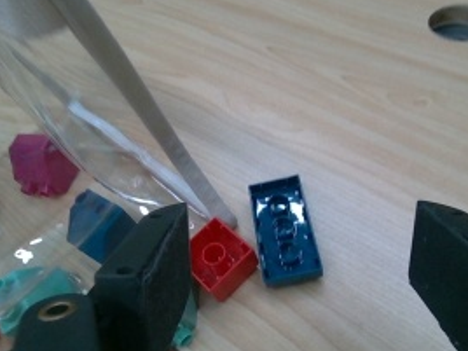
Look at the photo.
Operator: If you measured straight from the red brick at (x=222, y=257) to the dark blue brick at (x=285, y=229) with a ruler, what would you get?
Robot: roughly 41 mm
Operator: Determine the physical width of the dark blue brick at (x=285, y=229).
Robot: roughly 31 mm
